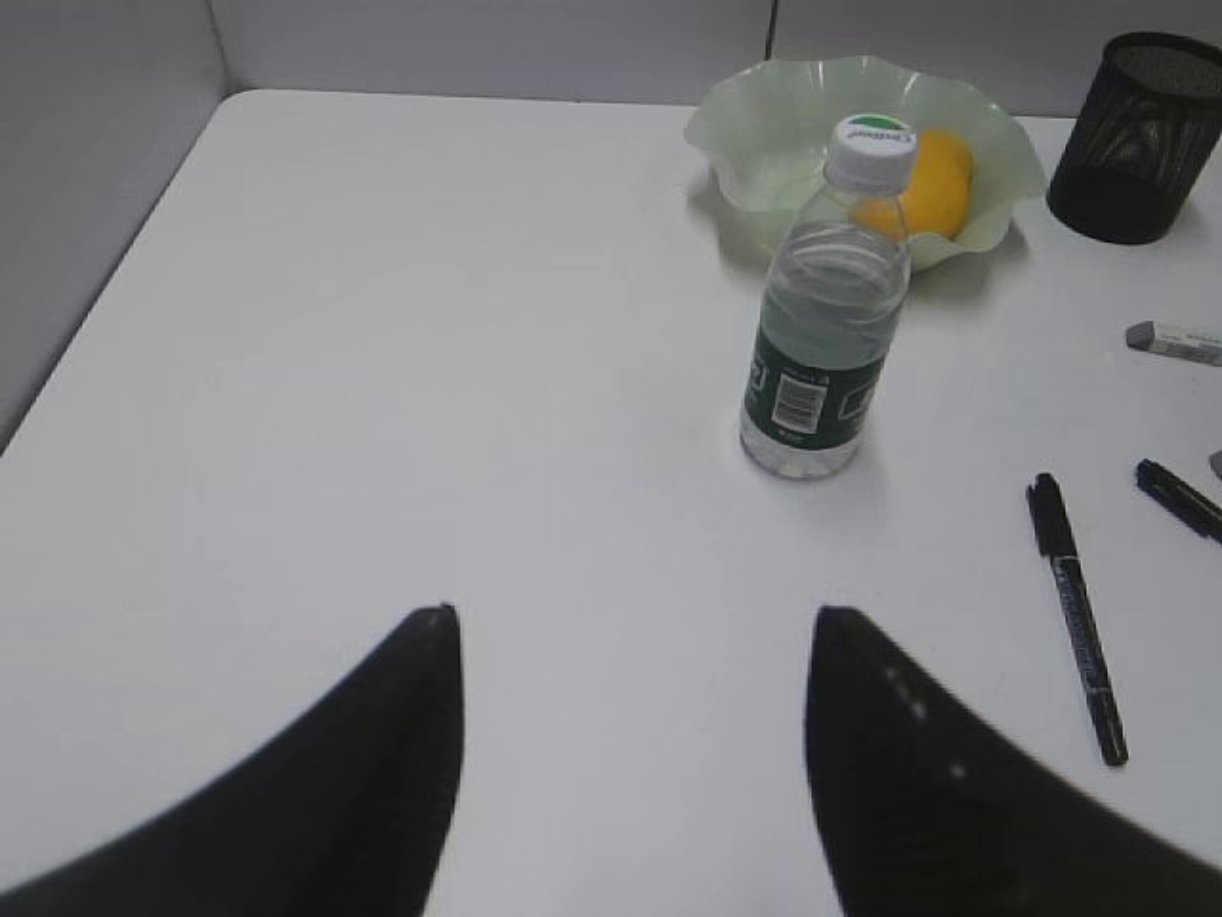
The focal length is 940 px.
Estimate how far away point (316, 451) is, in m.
0.46
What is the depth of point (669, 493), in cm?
44.9
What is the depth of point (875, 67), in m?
0.63
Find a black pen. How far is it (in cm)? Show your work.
Position in the image: (1054, 535)
Edges: (1037, 477), (1119, 765)
Size in the image = √((1119 − 1037)² + (765 − 477)²) = 299 px
Actual size ≈ 13.6 cm
Depth = focal length × actual size ÷ size in the image = 940 × 13.6 ÷ 299 = 42.8 cm
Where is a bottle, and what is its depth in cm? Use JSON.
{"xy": [837, 276], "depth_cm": 37.6}
